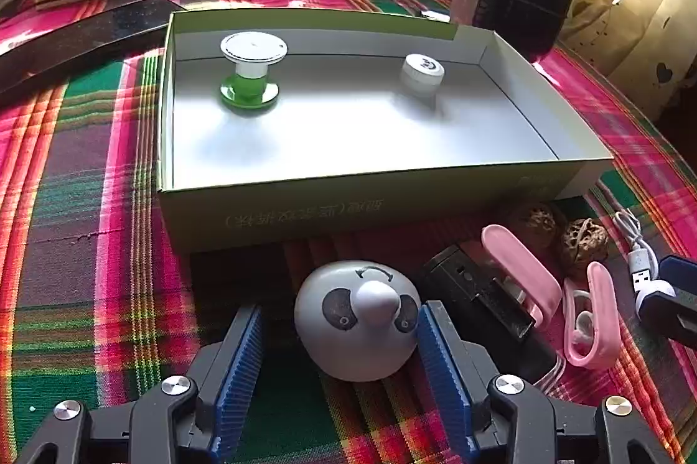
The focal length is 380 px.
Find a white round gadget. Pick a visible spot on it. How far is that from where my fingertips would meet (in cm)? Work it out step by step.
Where the fingertips would meet: pixel (340, 314), depth ≈ 13.1 cm
White round gadget: pixel (356, 311), depth ≈ 11.3 cm
Forward = object depth - fingertip depth = 11.3 - 13.1 = -1.8 cm
Right of the fingertips ≈ 0.5 cm
Down from the fingertips ≈ -0.6 cm
Straight-line distance = √(forward² + right² + down²) = √((-1.8)² + 0.5² + (-0.6)²) = 2.0 cm
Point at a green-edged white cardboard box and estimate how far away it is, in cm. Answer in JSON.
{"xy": [345, 151], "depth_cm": 18.9}
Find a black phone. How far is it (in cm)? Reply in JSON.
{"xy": [134, 27], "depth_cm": 22.0}
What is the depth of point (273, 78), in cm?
21.6
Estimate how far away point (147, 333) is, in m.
0.115
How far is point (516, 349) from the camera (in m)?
0.115
